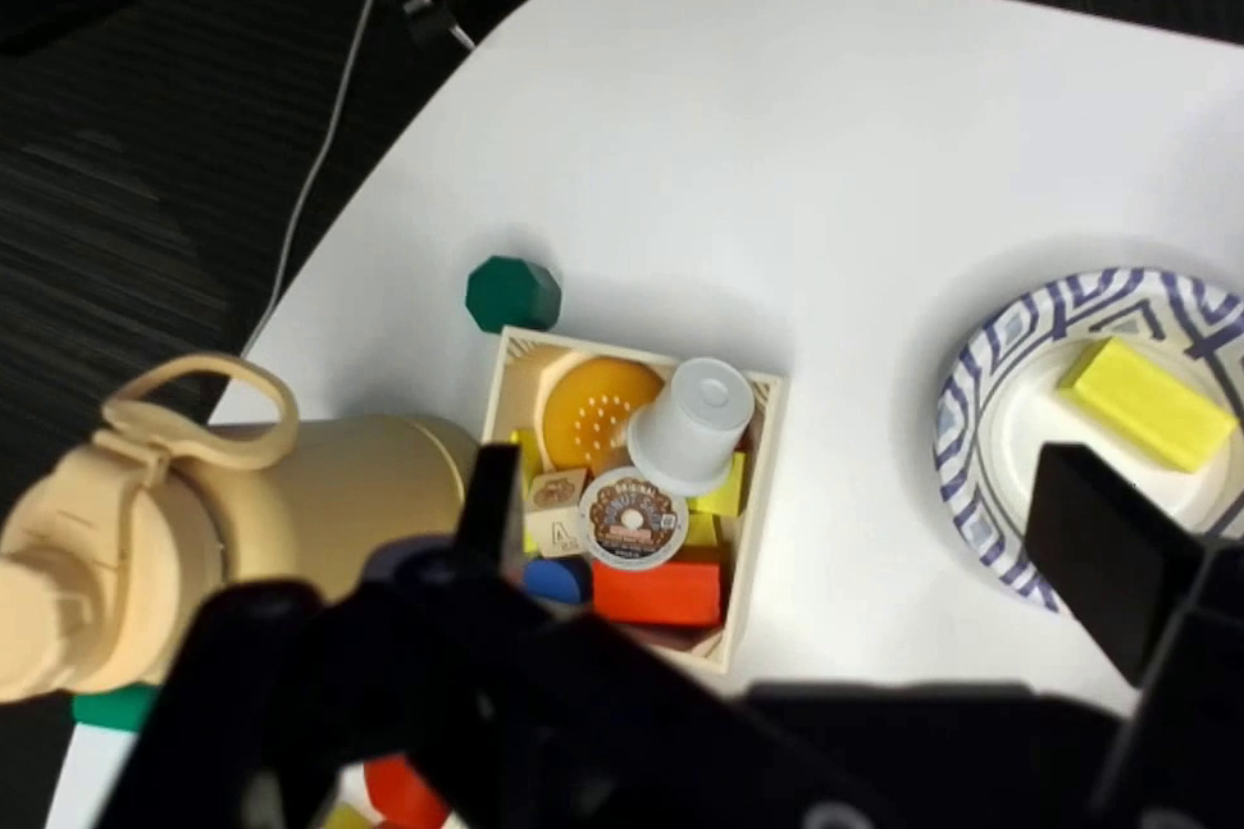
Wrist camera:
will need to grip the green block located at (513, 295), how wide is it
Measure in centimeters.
~3.4 cm
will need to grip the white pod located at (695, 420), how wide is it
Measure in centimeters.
~4.0 cm
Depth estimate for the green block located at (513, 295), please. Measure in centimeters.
~44.9 cm
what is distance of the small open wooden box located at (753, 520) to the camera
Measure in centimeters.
~43.0 cm
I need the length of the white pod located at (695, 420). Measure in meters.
~0.061 m
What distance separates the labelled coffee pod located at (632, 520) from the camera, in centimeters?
~42.4 cm
